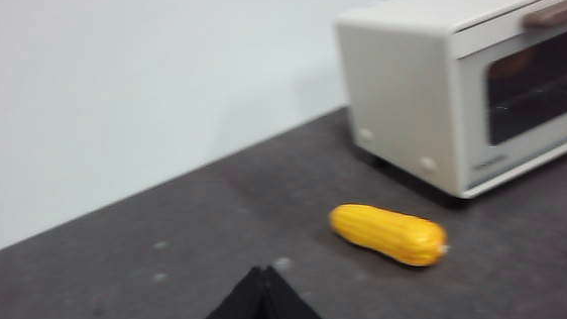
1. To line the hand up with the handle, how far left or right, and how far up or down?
25.8 centimetres to the right, then 7.6 centimetres up
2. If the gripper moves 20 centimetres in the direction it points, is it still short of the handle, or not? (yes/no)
yes
